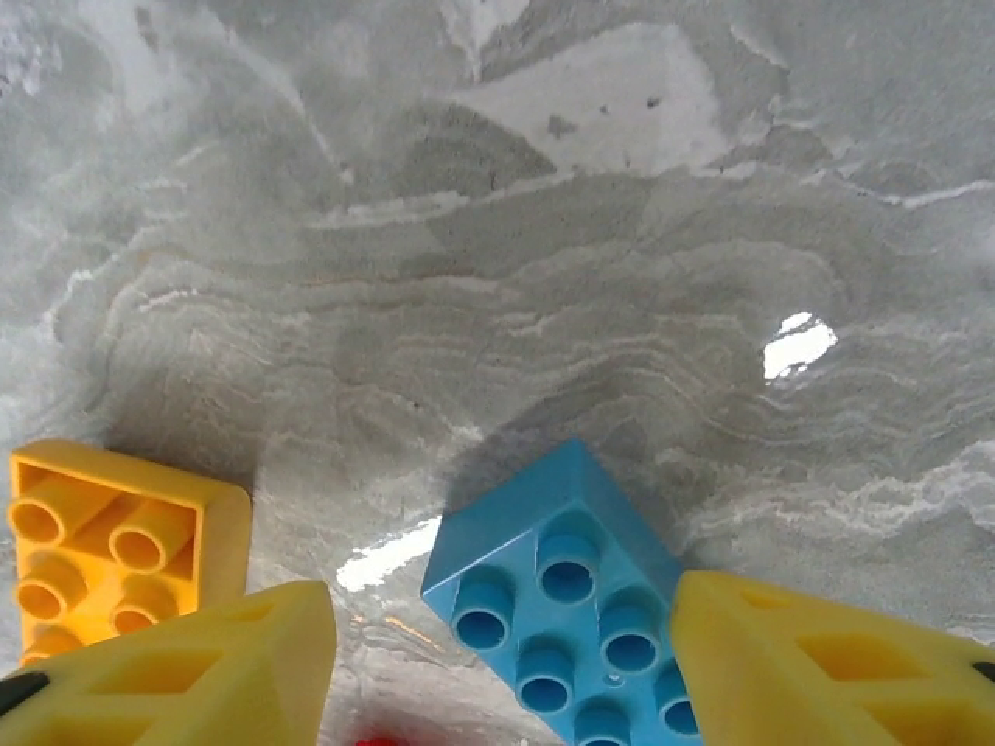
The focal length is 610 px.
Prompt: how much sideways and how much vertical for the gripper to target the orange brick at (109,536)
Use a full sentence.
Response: Lining the jaws up with the orange brick at (109,536) requires a translation of 65 millimetres left and 6 millimetres up.

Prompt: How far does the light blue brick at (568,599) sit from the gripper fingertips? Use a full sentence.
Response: The straight-line distance between the gripper tips and the light blue brick at (568,599) is 10 millimetres.

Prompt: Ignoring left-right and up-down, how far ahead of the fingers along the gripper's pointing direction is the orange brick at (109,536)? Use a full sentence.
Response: The orange brick at (109,536) lies ahead of the gripper tips, along the gripper axis, by 9 millimetres.

